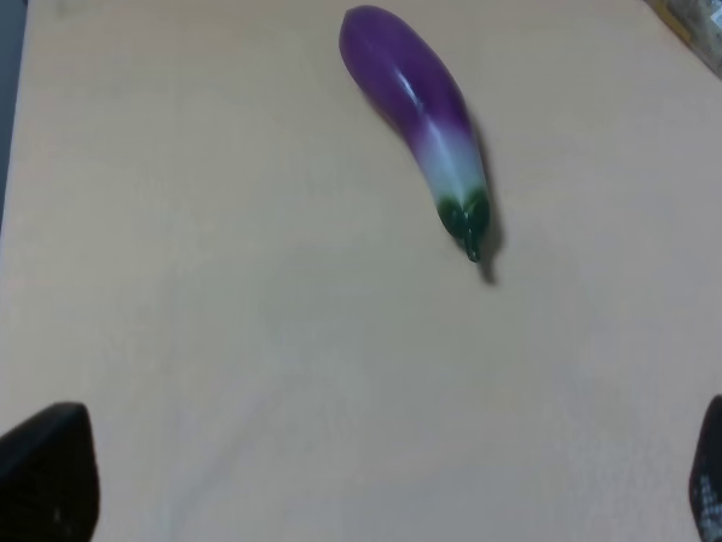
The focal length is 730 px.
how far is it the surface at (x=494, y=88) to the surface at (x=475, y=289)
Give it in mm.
158 millimeters
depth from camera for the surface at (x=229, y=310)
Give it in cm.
Around 38.7 centimeters.
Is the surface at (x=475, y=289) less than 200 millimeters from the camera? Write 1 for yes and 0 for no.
0
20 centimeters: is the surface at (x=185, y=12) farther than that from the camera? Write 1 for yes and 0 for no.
1
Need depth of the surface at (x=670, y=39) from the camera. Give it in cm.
Its depth is about 47.6 centimeters.
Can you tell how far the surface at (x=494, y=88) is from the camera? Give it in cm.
46.9 centimeters from the camera.
